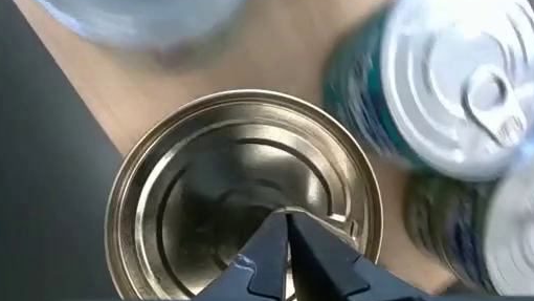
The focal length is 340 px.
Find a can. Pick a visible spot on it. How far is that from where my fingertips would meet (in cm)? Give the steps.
Where the fingertips would meet: at (294, 232), depth ≈ 10.9 cm
Can: at (249, 154), depth ≈ 12.3 cm
Ahead = object depth − fingertip depth = 12.3 − 10.9 = 1.4 cm
Right of the fingertips ≈ -1.5 cm
Down from the fingertips ≈ -2.6 cm
Distance = √(ahead² + right² + down²) = √(1.4² + (-1.5)² + (-2.6)²) = 3.3 cm
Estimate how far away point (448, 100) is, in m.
0.142
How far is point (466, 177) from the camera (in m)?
0.147
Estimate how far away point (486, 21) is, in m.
0.142
